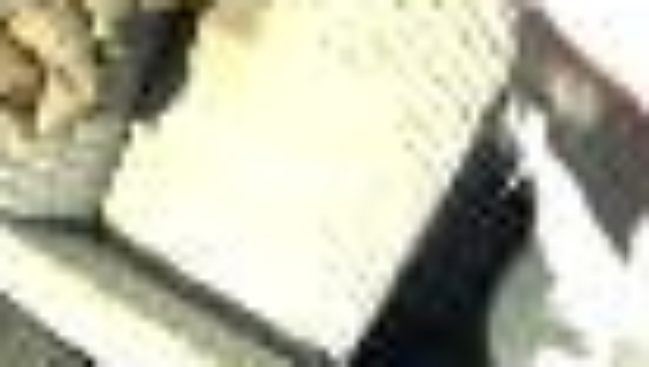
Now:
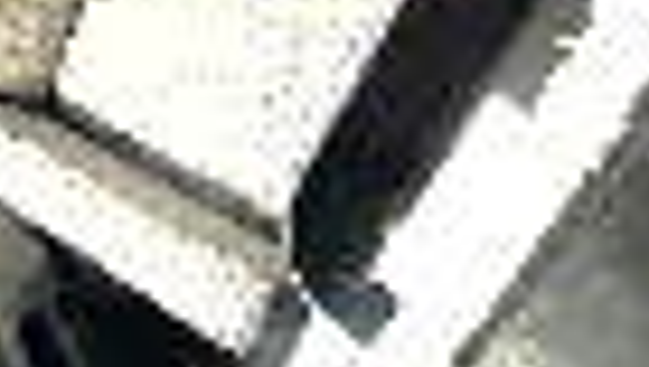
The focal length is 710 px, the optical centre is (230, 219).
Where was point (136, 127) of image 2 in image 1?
[179, 257]
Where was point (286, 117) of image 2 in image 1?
[326, 250]
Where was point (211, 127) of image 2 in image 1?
[253, 261]
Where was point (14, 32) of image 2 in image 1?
[62, 165]
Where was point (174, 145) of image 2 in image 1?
[216, 277]
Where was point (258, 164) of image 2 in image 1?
[298, 296]
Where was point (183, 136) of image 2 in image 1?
[226, 268]
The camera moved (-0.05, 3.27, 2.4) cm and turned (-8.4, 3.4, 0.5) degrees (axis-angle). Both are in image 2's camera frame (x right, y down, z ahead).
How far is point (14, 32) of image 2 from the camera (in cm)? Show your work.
Match in image 1: (62, 165)
Lens distortion: too large to triangulate
Depth ~ 92.6 cm
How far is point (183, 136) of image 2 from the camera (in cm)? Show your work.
Match in image 1: (226, 268)
Lens distortion: small
Corrected for the turn = (226, 268) rotated by (8.4, -3.4, -0.5) degrees = (184, 164)
Parallax in y = 164 - 136 = 28 px
Pixels from centre = 164 - 219 = -55 px
Depth = (focal length * move down - pixels from centre * move ahead) / parallax = (710 * 3.27 - (-55) * 2.4) / 28 = (2321.7 - (-132)) / 28 = 2453.7 / 28 = 87.6 cm
